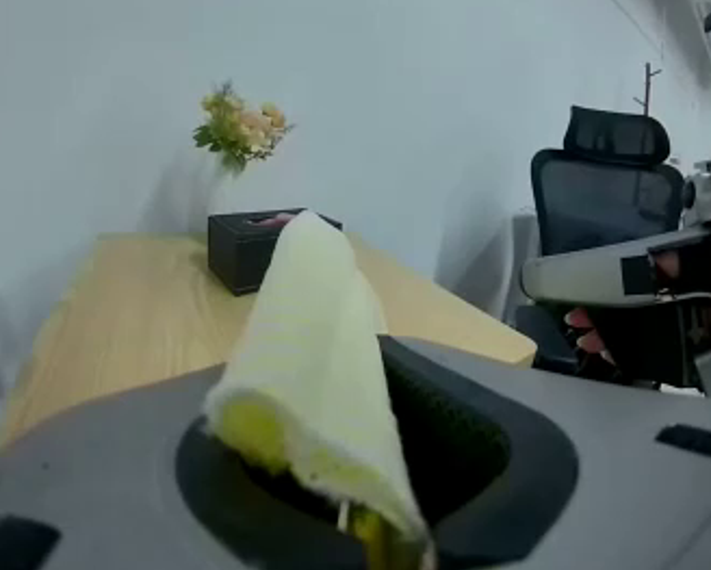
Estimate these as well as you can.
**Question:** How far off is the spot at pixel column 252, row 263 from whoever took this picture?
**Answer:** Around 492 millimetres.

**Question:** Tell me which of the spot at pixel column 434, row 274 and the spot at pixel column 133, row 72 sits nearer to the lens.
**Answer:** The spot at pixel column 133, row 72 is closer to the camera.

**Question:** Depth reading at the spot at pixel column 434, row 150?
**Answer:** Its depth is about 1028 millimetres.

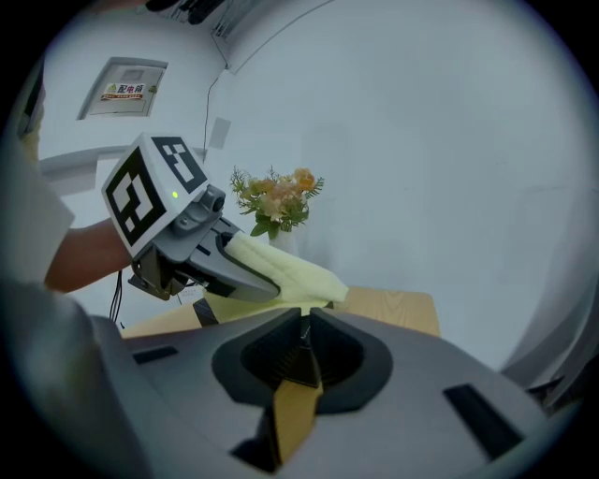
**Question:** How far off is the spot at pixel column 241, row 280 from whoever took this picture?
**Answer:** Around 123 millimetres.

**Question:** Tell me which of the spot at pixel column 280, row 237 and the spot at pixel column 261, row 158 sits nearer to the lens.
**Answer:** The spot at pixel column 280, row 237 is closer to the camera.

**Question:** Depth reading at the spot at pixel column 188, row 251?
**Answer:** Its depth is about 94 millimetres.

